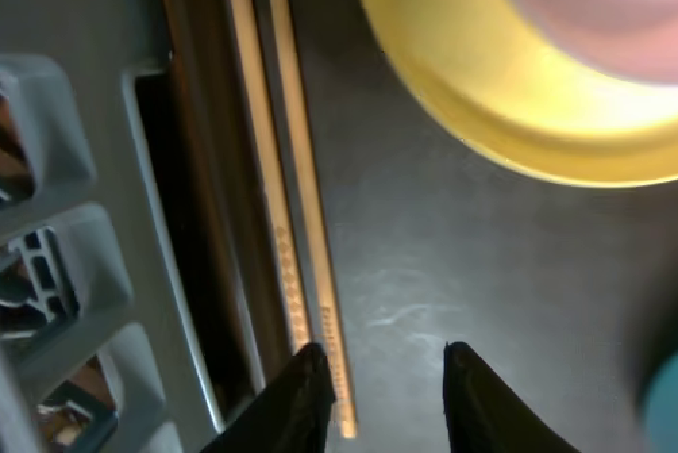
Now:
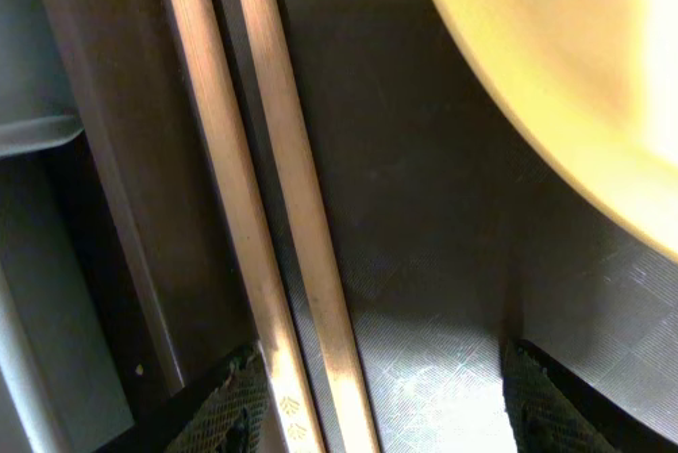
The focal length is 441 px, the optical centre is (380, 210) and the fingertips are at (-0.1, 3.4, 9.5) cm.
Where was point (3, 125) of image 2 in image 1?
[140, 63]
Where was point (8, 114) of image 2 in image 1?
[141, 57]
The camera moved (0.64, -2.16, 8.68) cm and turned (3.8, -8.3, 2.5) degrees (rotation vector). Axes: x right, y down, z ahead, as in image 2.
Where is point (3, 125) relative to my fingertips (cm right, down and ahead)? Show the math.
Match in image 1: (140, 63)
Lens distortion: small
With the camera's turn undone = (140, 63) rotated by (-3.8, 8.3, -2.5) degrees = (216, 111)
Shift in x = 216 - 3 = 213 px
Pixels from centre = 216 - 380 = -164 px
Depth = (focal length * move right - pixels from centre * move ahead) / shift = (441 * 0.64 - (-164) * 8.68) / 213 = (282.24 - (-1423.52)) / 213 = 1705.76 / 213 = 8.0 cm
Right of the camera = (x - centre x) * depth / focal length = (3 - 380) * 8.0 / 441 = -6.8 cm
Down from the camera = (y - centre y) * depth / focal length = (125 - 210) * 8.0 / 441 = -1.5 cm
From the fingertips = (right, down, depth) - fingertips = (-6.8, -1.5, 8.0) - (-0.1, 3.4, 9.5) = (-6.7, -4.9, -1.5) cm
Between the fingers? no
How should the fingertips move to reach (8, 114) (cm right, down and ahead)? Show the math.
Match in image 1: (141, 57)
Lens distortion: small
With the camera's turn undone = (141, 57) rotated by (-3.8, 8.3, -2.5) degrees = (217, 106)
Shift in x = 217 - 8 = 209 px
Pixels from centre = 217 - 380 = -163 px
Depth = (focal length * move right - pixels from centre * move ahead) / shift = (441 * 0.64 - (-163) * 8.68) / 209 = (282.24 - (-1414.84)) / 209 = 1697.08 / 209 = 8.1 cm
Right of the camera = (x - centre x) * depth / focal length = (8 - 380) * 8.1 / 441 = -6.8 cm
Down from the camera = (y - centre y) * depth / focal length = (114 - 210) * 8.1 / 441 = -1.8 cm
From the fingertips = (right, down, depth) - fingertips = (-6.8, -1.8, 8.1) - (-0.1, 3.4, 9.5) = (-6.7, -5.2, -1.4) cm
Between the fingers? no
